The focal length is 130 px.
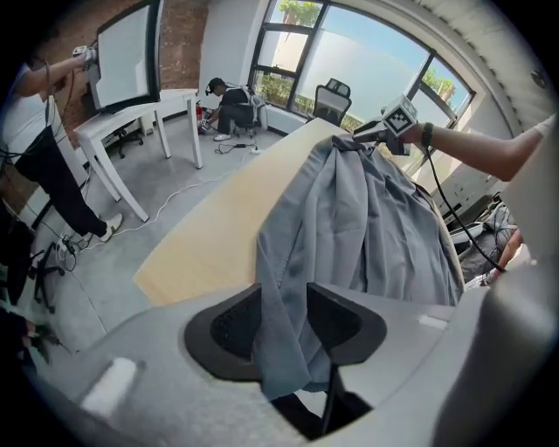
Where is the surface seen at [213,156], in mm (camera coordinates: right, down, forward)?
(-799, -751, 1367)

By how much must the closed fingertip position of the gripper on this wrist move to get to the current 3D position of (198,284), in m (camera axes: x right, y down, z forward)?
(-0.100, 0.018, 0.014)

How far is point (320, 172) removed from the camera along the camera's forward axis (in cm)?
28.6

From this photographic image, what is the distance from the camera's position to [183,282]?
0.120m

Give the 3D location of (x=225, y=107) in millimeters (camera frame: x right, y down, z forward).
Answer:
(-746, -1515, 1372)

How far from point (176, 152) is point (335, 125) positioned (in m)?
2.086

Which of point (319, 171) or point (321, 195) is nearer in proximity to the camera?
point (321, 195)

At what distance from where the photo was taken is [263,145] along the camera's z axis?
1775 millimetres

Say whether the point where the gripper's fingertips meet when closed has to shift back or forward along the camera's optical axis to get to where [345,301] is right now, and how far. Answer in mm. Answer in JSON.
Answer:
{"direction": "back", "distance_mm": 43}

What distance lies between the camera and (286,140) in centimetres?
35.3

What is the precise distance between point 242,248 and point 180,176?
141.6 centimetres

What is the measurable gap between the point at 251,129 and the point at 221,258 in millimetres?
2317

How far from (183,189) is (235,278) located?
128.1 cm

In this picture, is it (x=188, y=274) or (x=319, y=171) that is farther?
(x=319, y=171)

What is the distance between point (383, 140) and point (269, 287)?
1.551ft

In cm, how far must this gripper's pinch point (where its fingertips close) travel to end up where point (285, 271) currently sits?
5.7

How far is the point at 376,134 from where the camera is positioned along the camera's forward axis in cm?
29.0

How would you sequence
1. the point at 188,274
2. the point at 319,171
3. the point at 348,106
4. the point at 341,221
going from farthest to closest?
1. the point at 348,106
2. the point at 319,171
3. the point at 341,221
4. the point at 188,274

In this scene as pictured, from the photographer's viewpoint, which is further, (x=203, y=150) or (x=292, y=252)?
(x=203, y=150)

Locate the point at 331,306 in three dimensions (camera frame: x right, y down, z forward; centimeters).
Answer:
(3.1, 5.4, 7.0)

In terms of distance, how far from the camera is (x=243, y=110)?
147.6 cm

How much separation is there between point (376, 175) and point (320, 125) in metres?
0.453

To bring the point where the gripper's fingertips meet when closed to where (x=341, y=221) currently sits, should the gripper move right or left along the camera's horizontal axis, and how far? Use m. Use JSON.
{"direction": "right", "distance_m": 0.094}

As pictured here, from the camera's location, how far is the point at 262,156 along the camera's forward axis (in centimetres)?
27.3

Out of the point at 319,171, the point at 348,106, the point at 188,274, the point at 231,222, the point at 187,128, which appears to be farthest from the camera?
the point at 187,128

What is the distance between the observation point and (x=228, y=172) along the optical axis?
1.291 meters

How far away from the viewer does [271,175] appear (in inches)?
9.64
